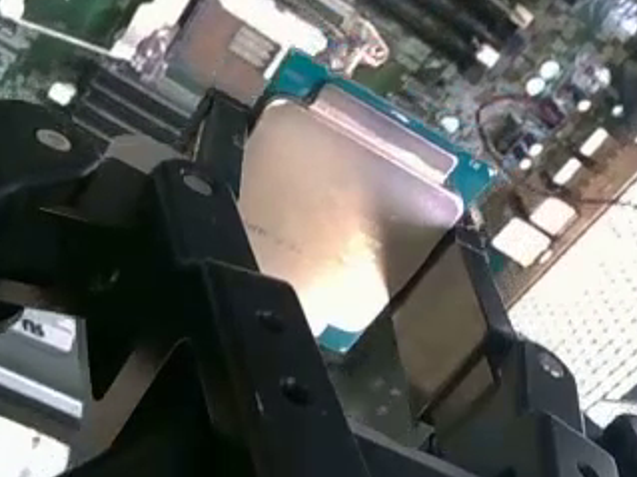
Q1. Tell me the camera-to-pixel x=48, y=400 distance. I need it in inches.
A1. Around 9.9 in

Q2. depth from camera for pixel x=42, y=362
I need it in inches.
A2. Around 10.8 in

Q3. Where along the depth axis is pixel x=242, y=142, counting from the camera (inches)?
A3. Around 5.1 in

